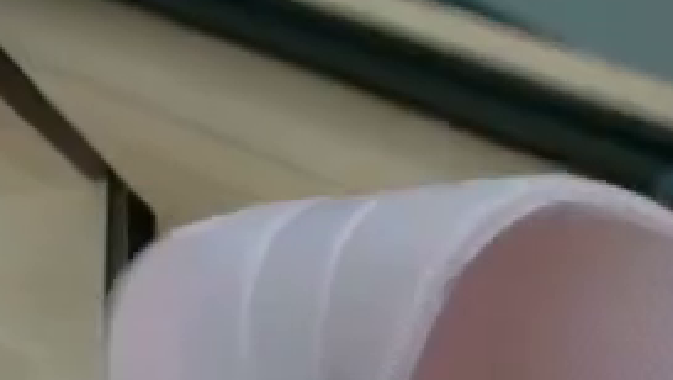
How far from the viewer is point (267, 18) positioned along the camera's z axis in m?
0.312

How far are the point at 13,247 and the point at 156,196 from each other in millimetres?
65

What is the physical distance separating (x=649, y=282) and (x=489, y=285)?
1.18 inches

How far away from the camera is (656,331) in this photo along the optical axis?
14.5 centimetres

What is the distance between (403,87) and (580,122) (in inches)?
2.46

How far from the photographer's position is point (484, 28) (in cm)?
30.3

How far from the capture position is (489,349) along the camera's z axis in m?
0.140

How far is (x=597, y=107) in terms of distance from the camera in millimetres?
284

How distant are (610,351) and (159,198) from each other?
8.05 inches

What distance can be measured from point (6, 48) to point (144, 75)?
0.067m

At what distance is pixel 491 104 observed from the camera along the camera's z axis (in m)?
0.290

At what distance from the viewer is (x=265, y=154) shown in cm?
30.8

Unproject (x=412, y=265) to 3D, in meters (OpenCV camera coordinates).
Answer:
(0.010, 0.010, 0.108)

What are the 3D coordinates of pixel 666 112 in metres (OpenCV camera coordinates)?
(0.109, -0.025, 0.278)

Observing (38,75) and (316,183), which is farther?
(38,75)

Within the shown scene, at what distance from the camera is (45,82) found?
0.335 m

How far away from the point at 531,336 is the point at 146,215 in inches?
7.56

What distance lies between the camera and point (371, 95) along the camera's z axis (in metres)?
0.310

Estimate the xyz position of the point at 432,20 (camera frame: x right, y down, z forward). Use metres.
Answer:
(0.034, -0.061, 0.305)
